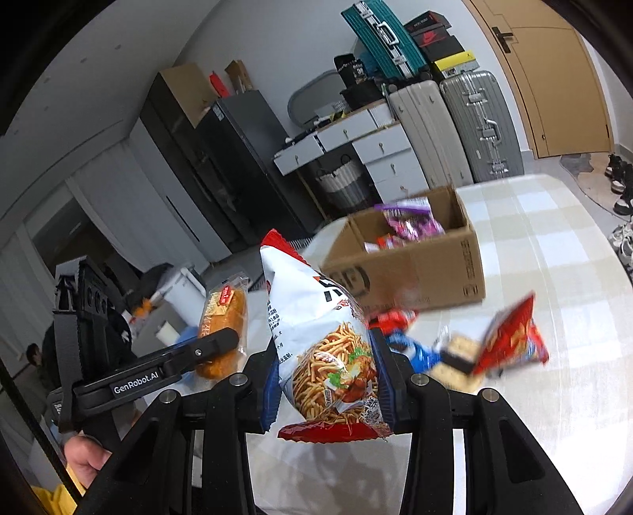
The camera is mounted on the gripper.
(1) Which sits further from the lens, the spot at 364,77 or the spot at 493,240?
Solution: the spot at 364,77
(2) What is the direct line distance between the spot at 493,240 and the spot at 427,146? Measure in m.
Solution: 1.26 m
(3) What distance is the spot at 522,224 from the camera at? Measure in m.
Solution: 0.33 m
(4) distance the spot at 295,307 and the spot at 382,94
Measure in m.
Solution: 1.70 m
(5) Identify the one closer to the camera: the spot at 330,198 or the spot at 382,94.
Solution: the spot at 382,94
